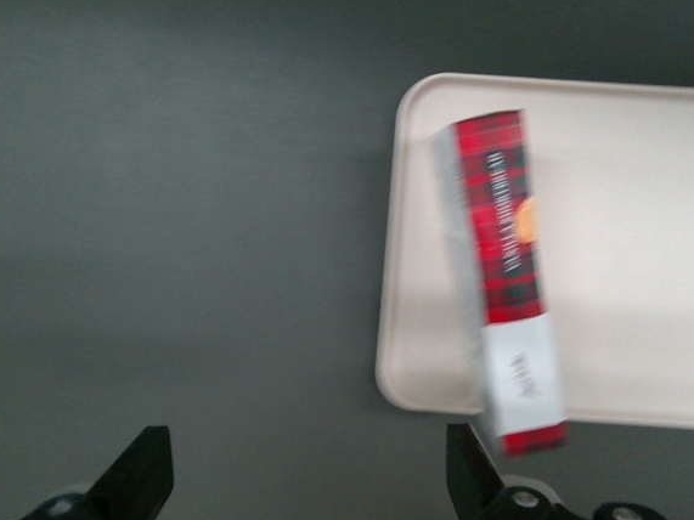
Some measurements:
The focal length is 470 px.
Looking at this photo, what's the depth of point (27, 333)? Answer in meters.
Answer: 0.389 meters.
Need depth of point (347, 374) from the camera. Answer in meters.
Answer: 0.393 meters.
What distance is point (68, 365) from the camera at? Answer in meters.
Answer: 0.393 meters.
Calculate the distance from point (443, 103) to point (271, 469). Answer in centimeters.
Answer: 33.5 centimeters.
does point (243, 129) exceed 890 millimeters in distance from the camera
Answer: No.
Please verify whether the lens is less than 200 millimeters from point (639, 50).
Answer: No.
